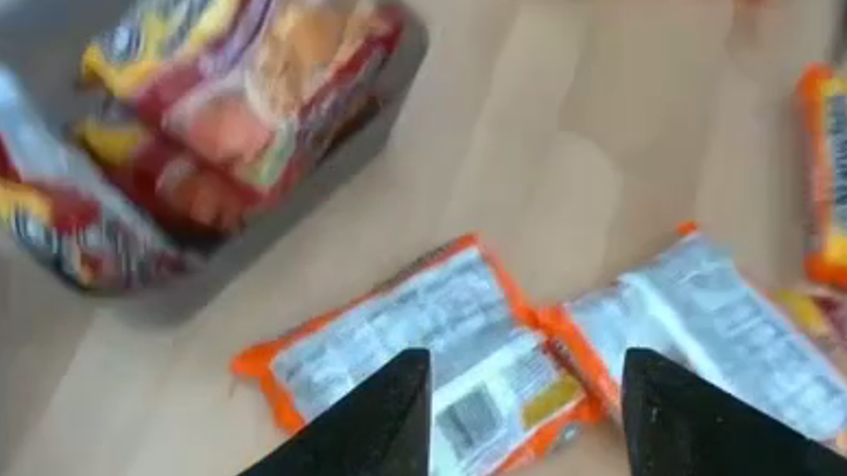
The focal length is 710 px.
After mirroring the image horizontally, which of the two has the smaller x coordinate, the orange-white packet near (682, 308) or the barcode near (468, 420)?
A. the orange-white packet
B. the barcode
A. the orange-white packet

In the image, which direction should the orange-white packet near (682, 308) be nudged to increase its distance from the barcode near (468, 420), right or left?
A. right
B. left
A. right

